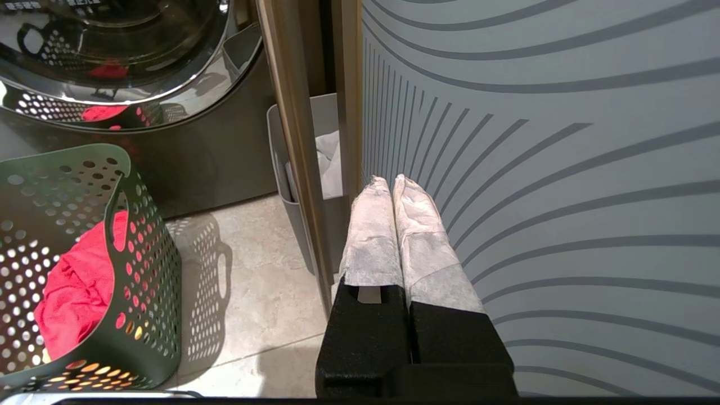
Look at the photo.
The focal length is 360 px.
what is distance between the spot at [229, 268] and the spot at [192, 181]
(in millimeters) About 211 millimeters.
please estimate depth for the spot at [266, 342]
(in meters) Depth: 0.728 meters.
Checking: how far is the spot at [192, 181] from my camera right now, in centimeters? The camera is 81.0 centimeters from the spot at [192, 181].
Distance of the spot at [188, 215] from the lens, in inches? It's 35.4 inches away.
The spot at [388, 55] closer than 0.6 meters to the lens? Yes.
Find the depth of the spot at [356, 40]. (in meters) 0.256 meters from the camera.
